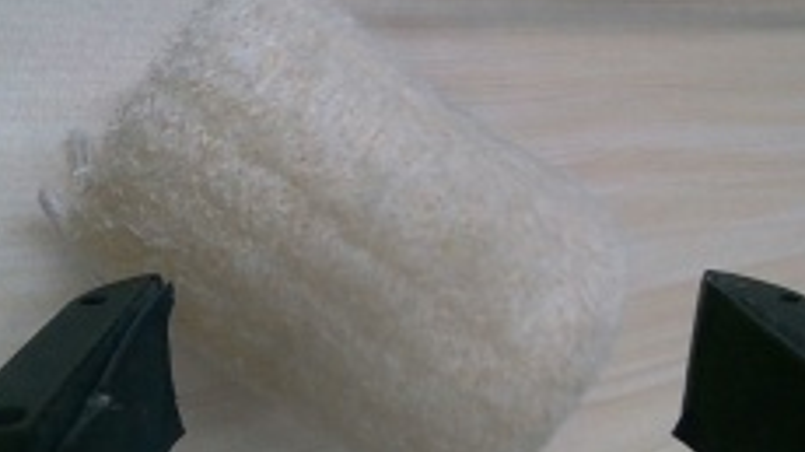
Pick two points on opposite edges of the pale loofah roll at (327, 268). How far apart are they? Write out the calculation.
True span: about 5.4 cm
Edge pixels: (246, 377), (450, 105)
Span in pixels = sqrt((450 - 246)^2 + (377 - 105)^2) = 340 px
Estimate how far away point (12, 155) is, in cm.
14.3
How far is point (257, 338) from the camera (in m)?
0.118
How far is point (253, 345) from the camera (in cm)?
12.0
